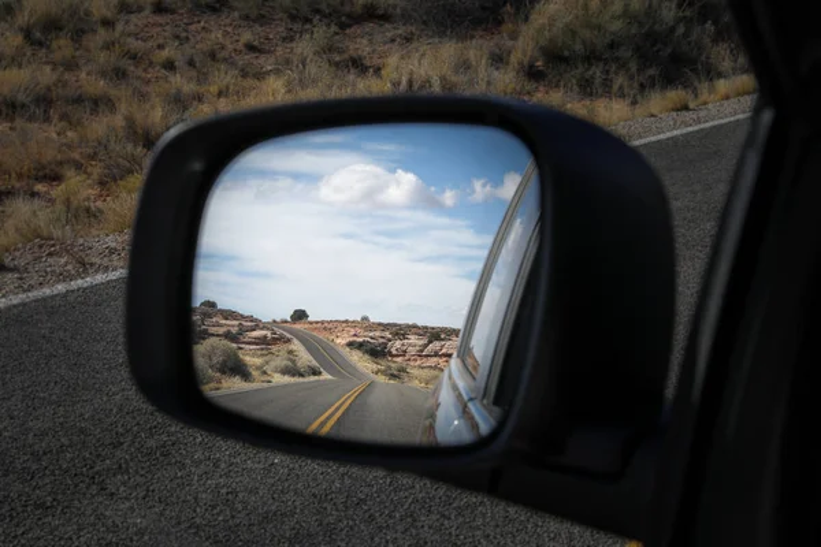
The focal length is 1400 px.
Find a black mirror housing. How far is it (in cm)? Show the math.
Pixel: (558, 322)
Endpoints: (136, 244), (669, 326)
Apparent size = sqrt((669 - 136)**2 + (326 - 244)**2) = 539 px
True size ~ 24.0 cm
Depth = focal length * true size / apparent size = 1400 * 24.0 / 539 = 62.3 cm
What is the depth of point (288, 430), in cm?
73.6
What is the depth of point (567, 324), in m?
0.608
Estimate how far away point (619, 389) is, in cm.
62.0
